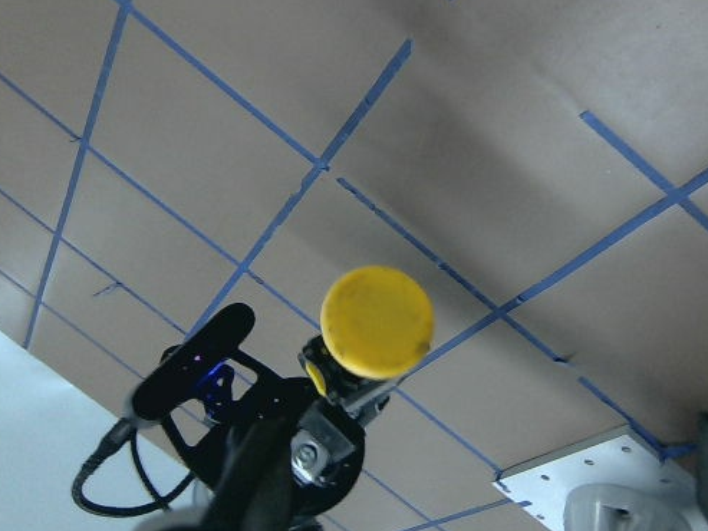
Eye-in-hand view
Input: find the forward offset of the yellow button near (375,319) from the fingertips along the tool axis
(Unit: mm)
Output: 253
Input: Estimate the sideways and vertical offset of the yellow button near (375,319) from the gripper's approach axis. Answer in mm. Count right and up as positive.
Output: [-54, -51]
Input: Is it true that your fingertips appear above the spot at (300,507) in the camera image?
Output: yes
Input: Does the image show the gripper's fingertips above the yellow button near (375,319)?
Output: no
